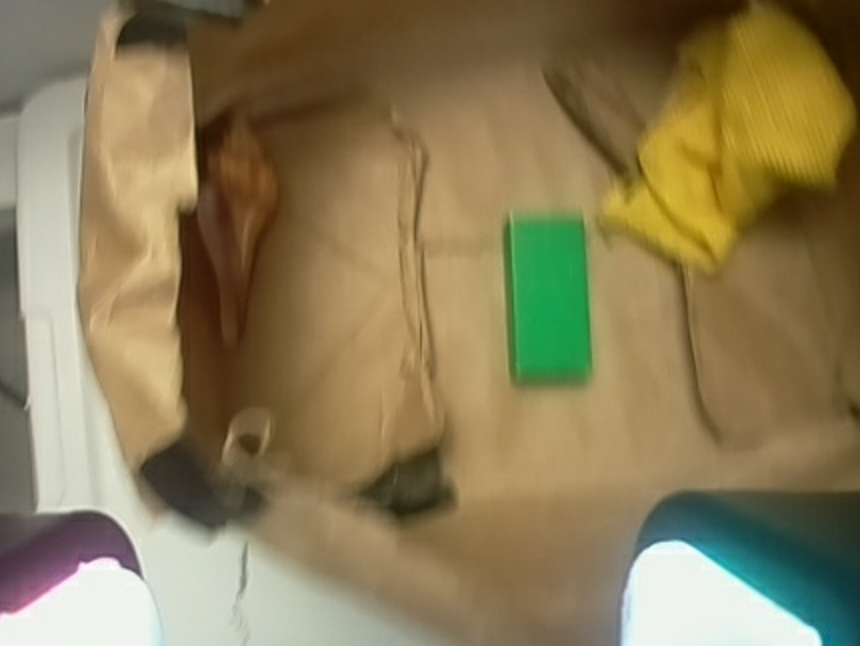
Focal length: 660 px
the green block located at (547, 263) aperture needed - 2.9 cm
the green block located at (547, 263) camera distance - 24.6 cm
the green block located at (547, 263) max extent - 6.3 cm
